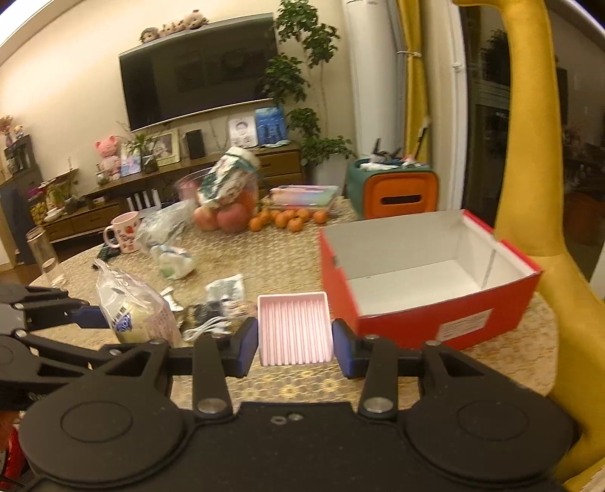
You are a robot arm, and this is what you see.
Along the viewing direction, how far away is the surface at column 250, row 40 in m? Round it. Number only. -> 1.5
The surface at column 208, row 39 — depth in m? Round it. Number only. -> 1.4
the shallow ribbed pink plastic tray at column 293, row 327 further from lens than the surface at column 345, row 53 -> No.
